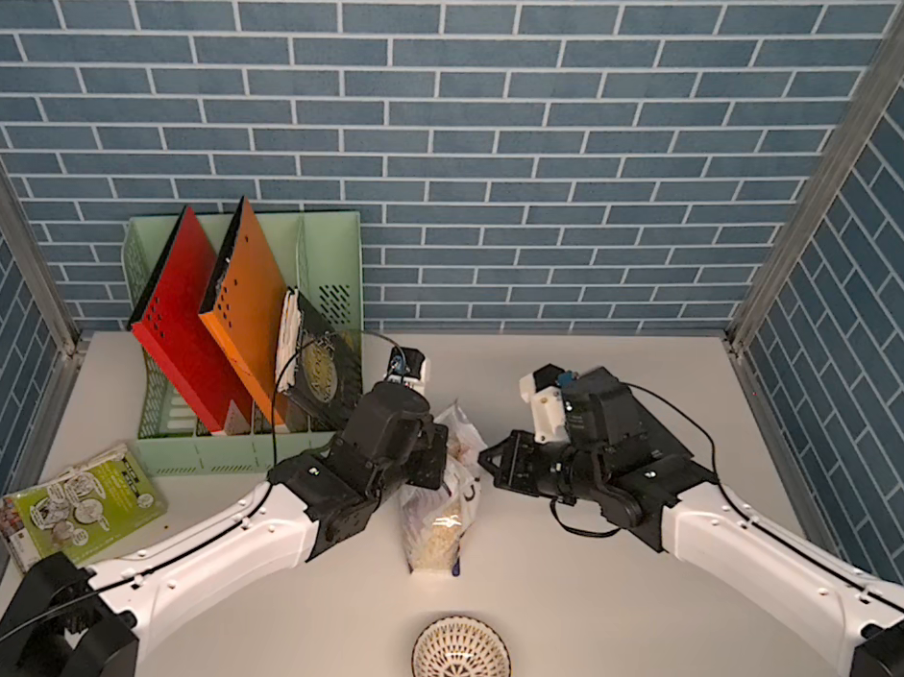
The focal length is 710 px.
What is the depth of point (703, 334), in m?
1.269
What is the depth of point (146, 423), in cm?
103.3
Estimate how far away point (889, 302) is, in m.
0.923
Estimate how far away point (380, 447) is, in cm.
62.9
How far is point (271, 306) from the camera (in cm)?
97.9
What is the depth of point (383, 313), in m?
1.243
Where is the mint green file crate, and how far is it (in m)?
(316, 254), 1.056 m
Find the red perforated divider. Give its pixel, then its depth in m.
(165, 314), 0.865 m
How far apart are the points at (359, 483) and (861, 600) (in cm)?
38.2
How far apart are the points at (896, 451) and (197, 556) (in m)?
0.885
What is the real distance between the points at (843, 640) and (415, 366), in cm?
42.2
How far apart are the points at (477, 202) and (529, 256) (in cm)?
14.3
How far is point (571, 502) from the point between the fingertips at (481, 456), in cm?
14.3
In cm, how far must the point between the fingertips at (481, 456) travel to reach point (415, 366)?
19.0
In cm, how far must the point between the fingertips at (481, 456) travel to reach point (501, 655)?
23.4
